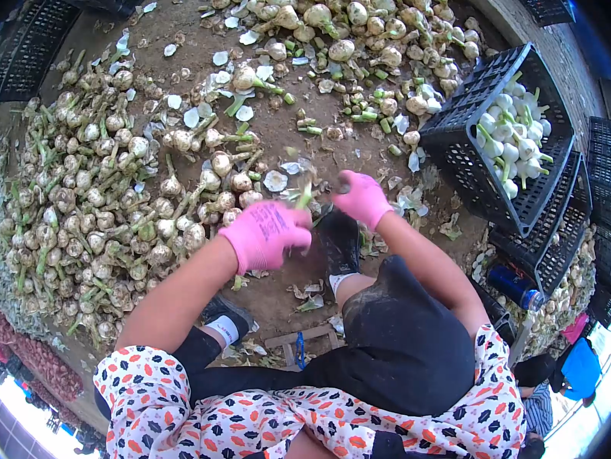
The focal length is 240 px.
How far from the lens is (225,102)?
1.555 feet

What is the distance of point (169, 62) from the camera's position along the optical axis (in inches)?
15.80

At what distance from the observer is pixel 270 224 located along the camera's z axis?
0.973 ft

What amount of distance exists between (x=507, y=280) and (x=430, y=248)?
632 millimetres

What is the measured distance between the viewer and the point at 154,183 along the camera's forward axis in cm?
51.5

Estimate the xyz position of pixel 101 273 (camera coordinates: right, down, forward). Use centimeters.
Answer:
(-53.0, 10.9, 43.6)

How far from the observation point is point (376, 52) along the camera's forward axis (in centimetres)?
43.0

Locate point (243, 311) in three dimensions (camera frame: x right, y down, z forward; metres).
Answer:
(-0.177, 0.238, 0.639)

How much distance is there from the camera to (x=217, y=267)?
0.282 m

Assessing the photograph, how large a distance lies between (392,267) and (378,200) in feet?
0.460

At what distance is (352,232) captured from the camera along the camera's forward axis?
0.541 meters

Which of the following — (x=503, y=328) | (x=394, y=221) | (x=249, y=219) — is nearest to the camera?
(x=249, y=219)

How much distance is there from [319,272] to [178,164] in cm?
45.8

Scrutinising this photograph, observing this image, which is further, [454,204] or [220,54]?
[454,204]

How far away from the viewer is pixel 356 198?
40.1 centimetres

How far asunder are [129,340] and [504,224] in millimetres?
813

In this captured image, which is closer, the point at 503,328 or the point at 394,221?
the point at 394,221

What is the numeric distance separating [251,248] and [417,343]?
8.58 inches

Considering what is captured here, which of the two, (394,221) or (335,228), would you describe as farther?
(335,228)

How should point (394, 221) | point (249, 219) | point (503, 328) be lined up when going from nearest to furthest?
point (249, 219) < point (394, 221) < point (503, 328)

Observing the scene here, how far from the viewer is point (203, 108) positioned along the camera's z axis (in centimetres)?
45.8

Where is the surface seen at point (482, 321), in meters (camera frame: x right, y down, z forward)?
(0.271, 0.135, 0.262)

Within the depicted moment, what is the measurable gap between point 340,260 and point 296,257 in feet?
0.443
